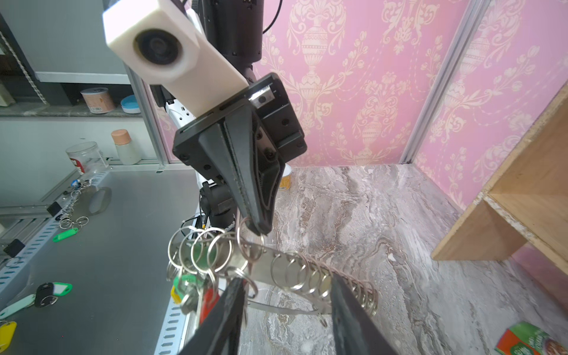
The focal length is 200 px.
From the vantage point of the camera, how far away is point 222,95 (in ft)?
0.514

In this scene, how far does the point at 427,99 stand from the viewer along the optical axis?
2.490 feet

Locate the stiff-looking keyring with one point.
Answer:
[262,272]

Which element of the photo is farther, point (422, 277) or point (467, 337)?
point (422, 277)

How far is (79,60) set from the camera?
0.608 meters

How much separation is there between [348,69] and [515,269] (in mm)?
688

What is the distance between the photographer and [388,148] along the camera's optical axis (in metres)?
0.876

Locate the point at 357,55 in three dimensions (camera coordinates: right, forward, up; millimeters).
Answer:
(235, 653, 361)

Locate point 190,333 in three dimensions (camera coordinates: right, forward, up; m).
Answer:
(-0.175, 0.367, -0.277)

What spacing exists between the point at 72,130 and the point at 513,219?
4.066ft

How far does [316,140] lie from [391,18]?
427mm

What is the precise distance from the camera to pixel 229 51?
19.2 cm

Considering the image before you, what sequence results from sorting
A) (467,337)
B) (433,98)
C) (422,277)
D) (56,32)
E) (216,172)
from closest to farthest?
(216,172) → (467,337) → (422,277) → (56,32) → (433,98)

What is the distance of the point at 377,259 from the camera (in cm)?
50.3

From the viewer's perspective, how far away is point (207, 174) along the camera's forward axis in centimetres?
18.8

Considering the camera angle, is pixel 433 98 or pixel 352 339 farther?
pixel 433 98

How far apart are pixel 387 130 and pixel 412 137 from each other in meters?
0.122

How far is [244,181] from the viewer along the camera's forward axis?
12.6cm
